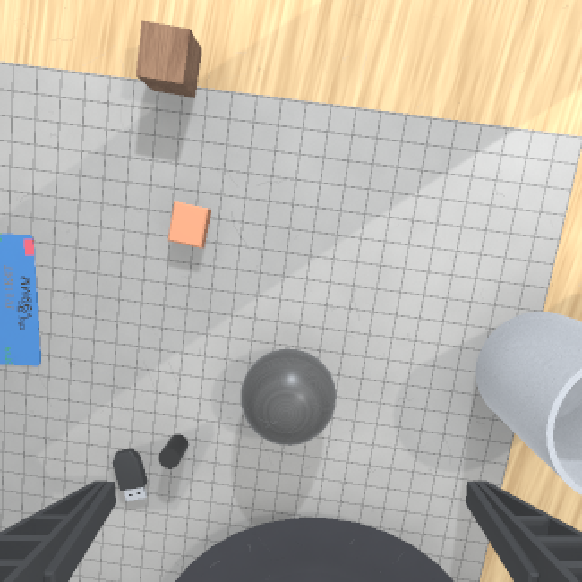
1. To center the gripper on the plug at pixel <129, 473>, go left or right?
Left
2. To center the gripper on the cap at pixel <172, 452>, go left or right?
Left
3. To center the gripper on the block at pixel <169, 59>, go left or right?
Left
4. To center the gripper on the block at pixel <188, 224>, go left or right?
Left
